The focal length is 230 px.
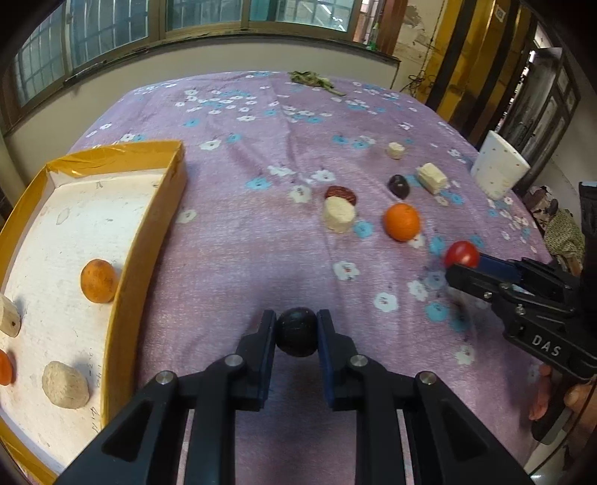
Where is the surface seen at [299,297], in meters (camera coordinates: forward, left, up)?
(0.154, -0.004, -0.027)

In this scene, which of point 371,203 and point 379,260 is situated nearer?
point 379,260

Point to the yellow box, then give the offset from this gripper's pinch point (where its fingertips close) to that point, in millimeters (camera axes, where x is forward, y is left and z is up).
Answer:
[149, 224], offset (0, 98, 57)

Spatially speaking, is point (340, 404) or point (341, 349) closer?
point (340, 404)

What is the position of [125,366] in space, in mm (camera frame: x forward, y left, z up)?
(94, 96, -62)

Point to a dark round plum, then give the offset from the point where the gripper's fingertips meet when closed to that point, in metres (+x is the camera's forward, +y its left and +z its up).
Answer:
[296, 332], offset (-0.022, -0.001, -0.002)

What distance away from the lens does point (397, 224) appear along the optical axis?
17.8 centimetres

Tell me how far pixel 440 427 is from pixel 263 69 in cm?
135.0

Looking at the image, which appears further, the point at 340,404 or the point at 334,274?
the point at 334,274

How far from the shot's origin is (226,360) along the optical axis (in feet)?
0.253

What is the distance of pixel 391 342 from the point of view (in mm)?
142

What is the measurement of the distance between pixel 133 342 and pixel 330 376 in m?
0.116

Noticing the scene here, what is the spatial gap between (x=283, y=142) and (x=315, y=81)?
329mm

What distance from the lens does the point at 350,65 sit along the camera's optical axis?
3.062 feet

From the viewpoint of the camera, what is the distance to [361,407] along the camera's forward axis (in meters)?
0.062

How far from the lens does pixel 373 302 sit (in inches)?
6.22

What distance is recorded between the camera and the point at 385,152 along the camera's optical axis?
0.283 m

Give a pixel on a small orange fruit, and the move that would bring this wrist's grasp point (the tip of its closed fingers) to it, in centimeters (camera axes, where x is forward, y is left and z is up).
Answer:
[98, 280], offset (-1.9, 13.1, 1.9)

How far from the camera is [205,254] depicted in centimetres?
16.2

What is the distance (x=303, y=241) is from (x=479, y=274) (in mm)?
135
